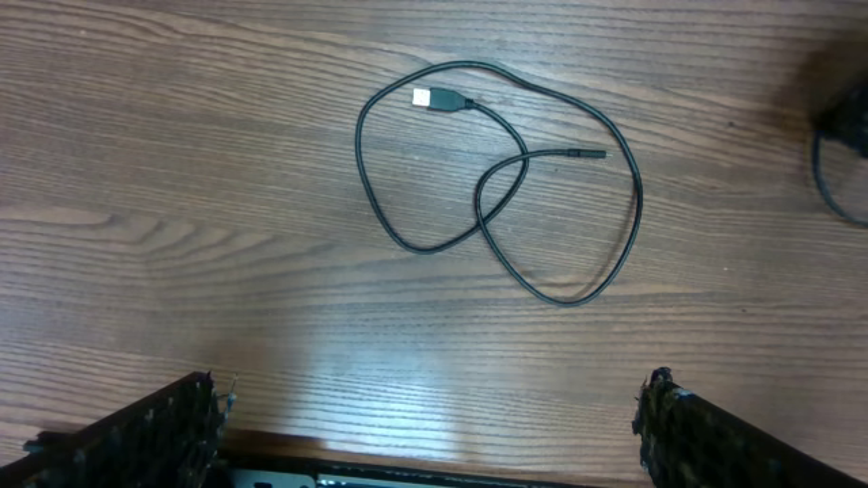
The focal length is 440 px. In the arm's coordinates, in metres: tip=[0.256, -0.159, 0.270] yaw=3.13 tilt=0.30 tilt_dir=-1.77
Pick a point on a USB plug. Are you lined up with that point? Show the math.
USB plug: pixel (438, 99)
Where the gripper would land: (415, 231)
Gap right in the image ≈ 0.018 m
Gap up in the image ≈ 0.105 m
Image right, in the arm's axes = (cos(yaw), sin(yaw)) = (cos(3.13), sin(3.13)) = (-1.000, 0.012)
Image up, in the arm's axes = (-sin(yaw), cos(yaw)) = (-0.012, -1.000)
Move = gap right × image right + gap up × image up = 0.018 × (-1.000, 0.012) + 0.105 × (-0.012, -1.000) = (-0.019, -0.105) m
Goal = tip + move = (0.256, -0.159) + (-0.019, -0.105) = (0.237, -0.264) m
Length of the move = √((-0.019)² + (-0.105)²) = 0.107 m
Lined up (within 0.02 m)? 0.107 ≥ 0.02, so no
